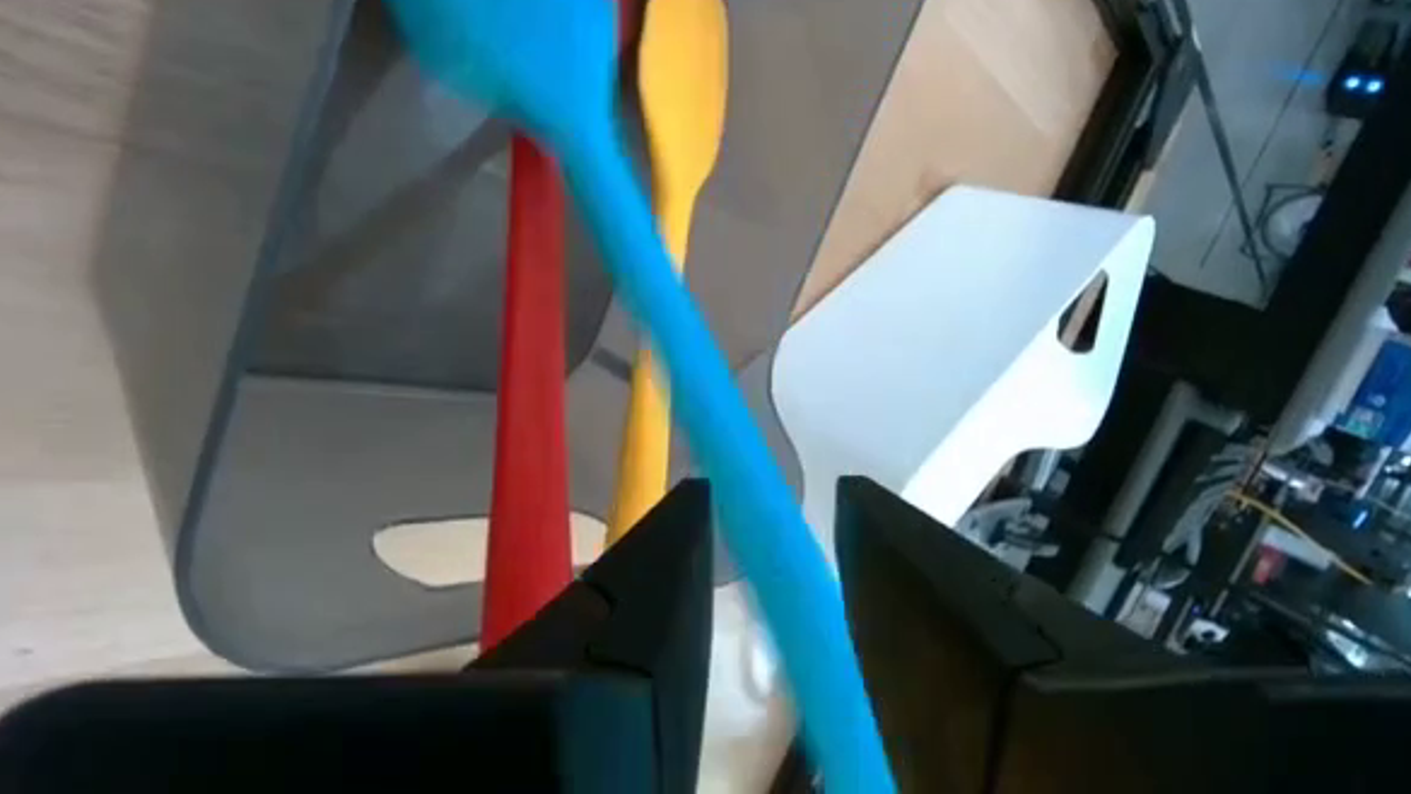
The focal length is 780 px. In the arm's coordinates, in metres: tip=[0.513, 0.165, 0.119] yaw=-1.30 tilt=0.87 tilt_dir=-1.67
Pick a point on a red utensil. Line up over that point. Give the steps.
Red utensil: at (531, 409)
Spot straight below the gripper: (566, 377)
Error right in the picture ≈ -0.009 m
Error up in the picture ≈ 0.000 m
Picture right, in the arm's axes = (cos(yaw), sin(yaw)) = (cos(-1.30), sin(-1.30)) = (0.267, -0.964)
Picture up, in the arm's axes = (-sin(yaw), cos(yaw)) = (0.964, 0.267)
Move = error right × picture right + error up × picture up = -0.009 × (0.267, -0.964) + 0.000 × (0.964, 0.267) = (-0.002, 0.009) m
New position = tip + move = (0.513, 0.165) + (-0.002, 0.009) = (0.511, 0.174) m
Length of the move = √((-0.002)² + 0.009²) = 0.009 m
Lined up before the move (within 0.02 m)? 0.009 < 0.02, so yes
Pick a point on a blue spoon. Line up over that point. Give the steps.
Blue spoon: at (498, 22)
Spot straight below the gripper: (566, 377)
Error right in the picture ≈ 0.014 m, ignoring height (the point only appears left of the landing spot because of the viewpoint)
Error up in the picture ≈ 0.050 m
Picture right, in the arm's axes = (cos(yaw), sin(yaw)) = (cos(-1.30), sin(-1.30)) = (0.267, -0.964)
Picture up, in the arm's axes = (-sin(yaw), cos(yaw)) = (0.964, 0.267)
Move = error right × picture right + error up × picture up = 0.014 × (0.267, -0.964) + 0.050 × (0.964, 0.267) = (0.052, 0.000) m
New position = tip + move = (0.513, 0.165) + (0.052, 0.000) = (0.565, 0.165) m
Length of the move = √(0.052² + 0.000²) = 0.052 m
Lined up before the move (within 0.02 m)? 0.052 ≥ 0.02, so no
